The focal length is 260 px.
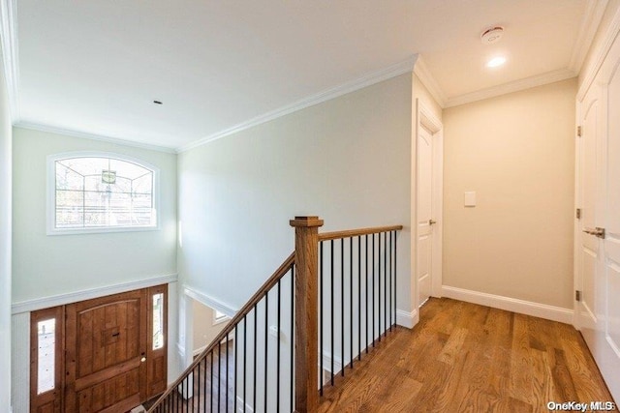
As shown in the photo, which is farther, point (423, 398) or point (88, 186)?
point (88, 186)

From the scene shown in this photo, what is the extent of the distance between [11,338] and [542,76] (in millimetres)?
7072

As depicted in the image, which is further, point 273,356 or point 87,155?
point 87,155

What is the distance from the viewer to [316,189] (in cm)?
299

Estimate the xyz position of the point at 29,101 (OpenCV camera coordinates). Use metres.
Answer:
(-3.33, -1.25, 3.11)

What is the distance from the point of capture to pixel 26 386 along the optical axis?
3.87 metres

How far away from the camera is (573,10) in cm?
166

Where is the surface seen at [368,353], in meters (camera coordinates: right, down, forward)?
(0.42, 1.06, 1.88)

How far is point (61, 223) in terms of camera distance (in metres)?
4.25

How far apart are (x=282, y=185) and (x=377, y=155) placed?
4.44ft

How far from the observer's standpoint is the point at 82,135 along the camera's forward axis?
4.37 m

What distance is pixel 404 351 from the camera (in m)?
1.90

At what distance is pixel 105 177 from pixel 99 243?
1.16 m

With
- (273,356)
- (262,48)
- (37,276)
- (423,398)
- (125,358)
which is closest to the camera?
(423,398)

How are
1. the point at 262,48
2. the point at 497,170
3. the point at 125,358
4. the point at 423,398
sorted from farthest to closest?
the point at 125,358
the point at 497,170
the point at 262,48
the point at 423,398

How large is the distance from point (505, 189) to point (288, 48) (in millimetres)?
2461

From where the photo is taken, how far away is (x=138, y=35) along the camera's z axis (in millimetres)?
1966

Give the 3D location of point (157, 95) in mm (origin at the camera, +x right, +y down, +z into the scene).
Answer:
(-1727, -1261, 2963)

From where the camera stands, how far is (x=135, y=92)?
288 cm

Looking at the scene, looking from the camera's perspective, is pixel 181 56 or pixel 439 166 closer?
pixel 181 56

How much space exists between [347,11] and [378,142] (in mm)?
1084

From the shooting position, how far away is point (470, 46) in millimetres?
2023

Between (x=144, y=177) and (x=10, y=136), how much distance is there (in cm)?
207
